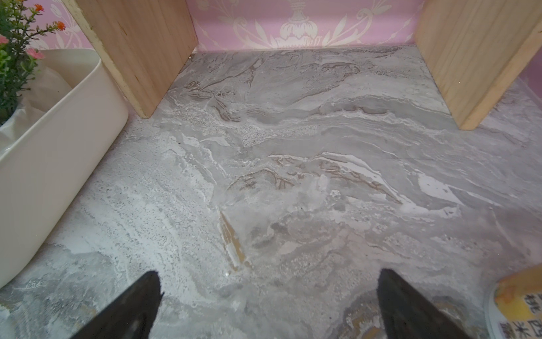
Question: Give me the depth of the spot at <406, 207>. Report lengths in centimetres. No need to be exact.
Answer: 20cm

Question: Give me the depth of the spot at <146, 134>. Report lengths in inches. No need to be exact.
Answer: 11in

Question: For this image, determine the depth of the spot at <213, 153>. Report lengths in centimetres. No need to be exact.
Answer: 25cm

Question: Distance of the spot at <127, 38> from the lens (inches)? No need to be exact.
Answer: 10in

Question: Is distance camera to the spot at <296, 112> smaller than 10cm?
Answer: no

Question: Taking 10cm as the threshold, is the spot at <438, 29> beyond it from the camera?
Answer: yes

